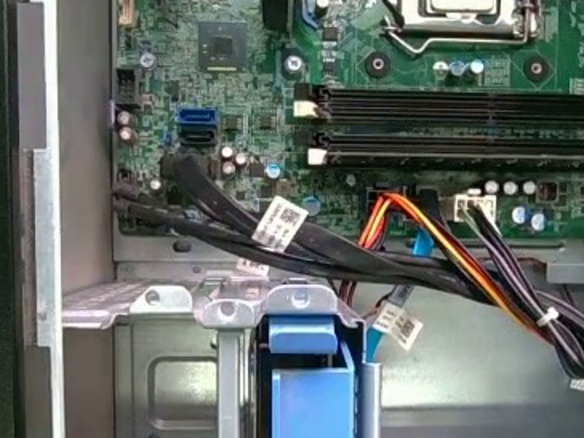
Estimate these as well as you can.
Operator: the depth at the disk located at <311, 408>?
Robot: ~15.5 centimetres
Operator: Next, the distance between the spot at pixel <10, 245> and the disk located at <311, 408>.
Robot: ~8.0 centimetres
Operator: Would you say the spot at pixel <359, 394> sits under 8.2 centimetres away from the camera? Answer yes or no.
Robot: no
